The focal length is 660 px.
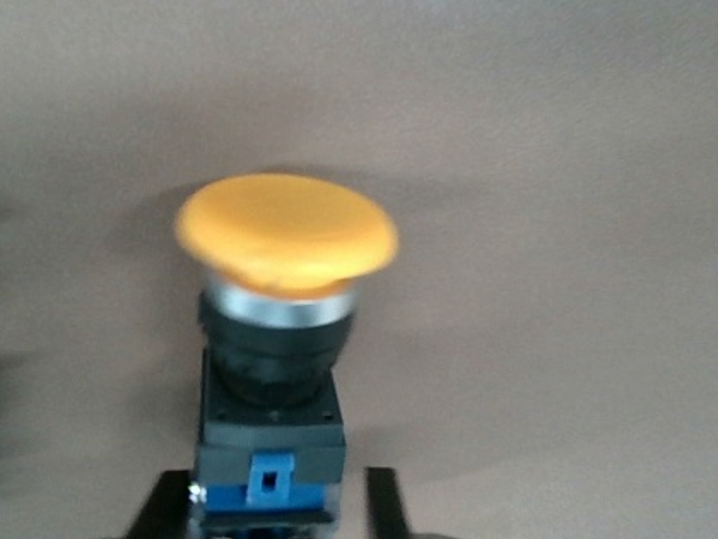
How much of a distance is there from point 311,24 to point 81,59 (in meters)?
0.046

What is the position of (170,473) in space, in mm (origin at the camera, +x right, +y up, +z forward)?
(-45, -48, 155)

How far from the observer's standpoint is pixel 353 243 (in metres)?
0.117

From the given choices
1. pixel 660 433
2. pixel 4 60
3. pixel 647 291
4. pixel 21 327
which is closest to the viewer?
pixel 4 60

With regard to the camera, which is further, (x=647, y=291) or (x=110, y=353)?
(x=647, y=291)

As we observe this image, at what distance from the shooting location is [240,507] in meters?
0.130

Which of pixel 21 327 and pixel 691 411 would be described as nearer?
pixel 21 327

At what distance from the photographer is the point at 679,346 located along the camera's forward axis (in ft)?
0.600

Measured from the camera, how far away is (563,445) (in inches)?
7.42

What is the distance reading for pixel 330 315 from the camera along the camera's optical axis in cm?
11.8

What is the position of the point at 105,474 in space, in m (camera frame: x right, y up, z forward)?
(-0.063, -0.051, 0.163)

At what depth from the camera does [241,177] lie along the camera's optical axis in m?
0.128

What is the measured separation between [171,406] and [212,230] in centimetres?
6.4

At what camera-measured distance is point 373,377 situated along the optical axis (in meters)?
0.167

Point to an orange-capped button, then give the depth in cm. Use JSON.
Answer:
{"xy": [282, 240], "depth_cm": 11.3}

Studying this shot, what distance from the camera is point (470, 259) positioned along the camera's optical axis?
0.159 meters

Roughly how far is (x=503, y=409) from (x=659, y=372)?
45mm

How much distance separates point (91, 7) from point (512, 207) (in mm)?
99
